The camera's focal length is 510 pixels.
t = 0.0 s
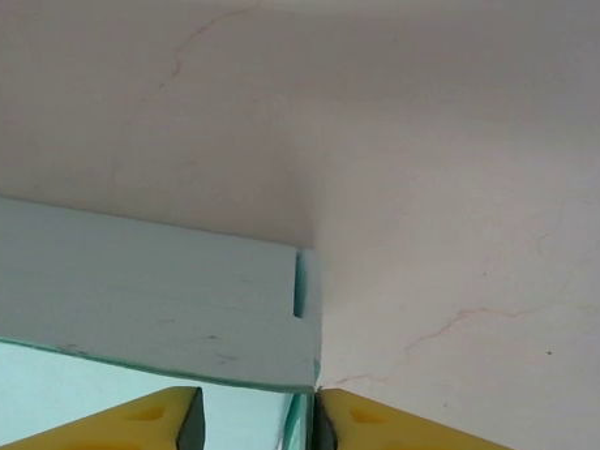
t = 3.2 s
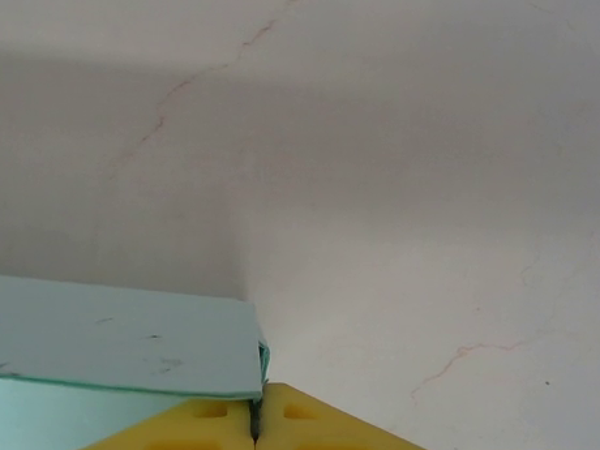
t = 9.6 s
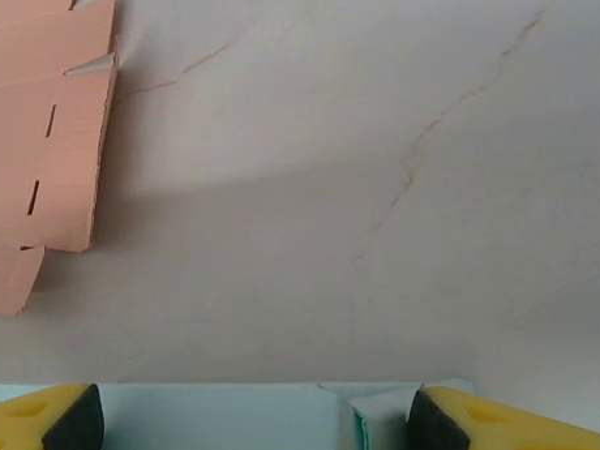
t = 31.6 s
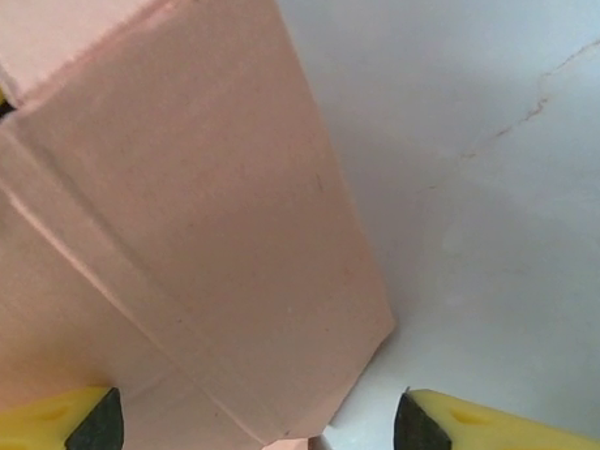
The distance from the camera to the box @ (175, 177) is 7.6cm.
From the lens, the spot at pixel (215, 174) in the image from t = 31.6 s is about 8.0cm away.
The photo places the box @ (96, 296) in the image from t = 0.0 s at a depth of 12.6cm.
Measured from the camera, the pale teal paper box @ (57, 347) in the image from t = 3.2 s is 8.6cm away.
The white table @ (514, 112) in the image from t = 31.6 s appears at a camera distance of 13.6cm.
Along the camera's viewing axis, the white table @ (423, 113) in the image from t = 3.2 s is 23.6cm out.
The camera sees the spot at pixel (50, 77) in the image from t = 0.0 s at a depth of 22.0cm.
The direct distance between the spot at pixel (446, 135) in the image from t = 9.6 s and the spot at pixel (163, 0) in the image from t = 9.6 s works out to 16.3cm.
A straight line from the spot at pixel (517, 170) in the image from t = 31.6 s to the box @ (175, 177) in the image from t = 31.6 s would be 9.1cm long.
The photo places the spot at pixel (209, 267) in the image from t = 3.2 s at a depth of 21.5cm.
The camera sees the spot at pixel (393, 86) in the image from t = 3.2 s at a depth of 23.5cm.
